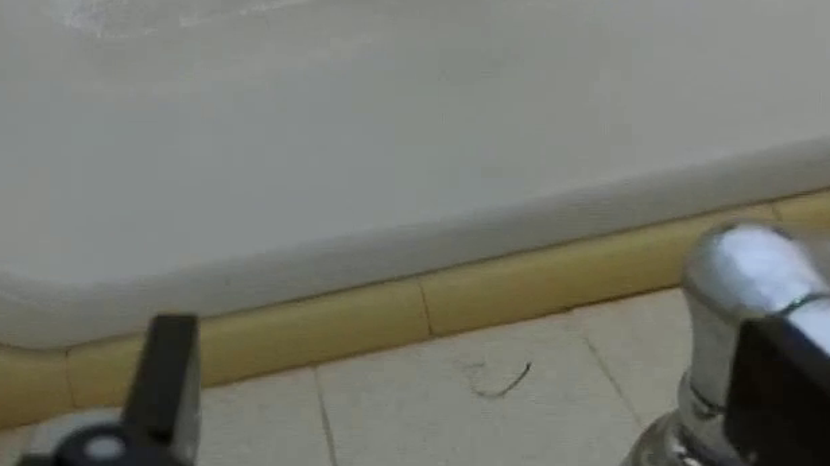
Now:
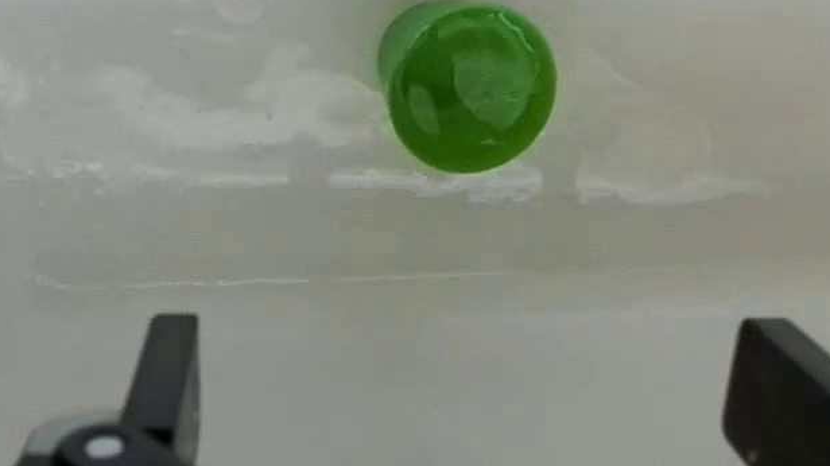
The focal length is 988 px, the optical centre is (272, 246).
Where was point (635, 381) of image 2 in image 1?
[752, 23]
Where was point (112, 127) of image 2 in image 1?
out of view
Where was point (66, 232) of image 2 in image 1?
out of view
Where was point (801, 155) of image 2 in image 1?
out of view
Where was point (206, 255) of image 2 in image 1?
out of view
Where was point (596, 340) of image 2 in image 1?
out of view
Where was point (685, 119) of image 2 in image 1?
out of view
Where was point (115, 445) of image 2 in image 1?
on the gripper
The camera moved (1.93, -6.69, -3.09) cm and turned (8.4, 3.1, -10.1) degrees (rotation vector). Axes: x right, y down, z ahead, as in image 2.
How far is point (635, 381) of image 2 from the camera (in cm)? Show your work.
Same point in image 1: (752, 23)
Lens distortion: small
Corrected for the turn = (752, 23) rotated by (-8.4, -3.1, 10.1) degrees = (699, 253)
Shift in y = 253 - 381 = -128 px
Pixels from centre = 253 - 246 = 7 px
Depth = (focal length * move down - pixels from centre * move ahead) / shift = (988 * (-6.69) - 7 * (-3.09)) / (-128) = (-6609.72 - (-21.63)) / (-128) = -6588.09 / (-128) = 51.5 cm
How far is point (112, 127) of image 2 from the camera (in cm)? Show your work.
Same point in image 1: out of view, so can't triangulate
Estimated depth ~ 50.6 cm
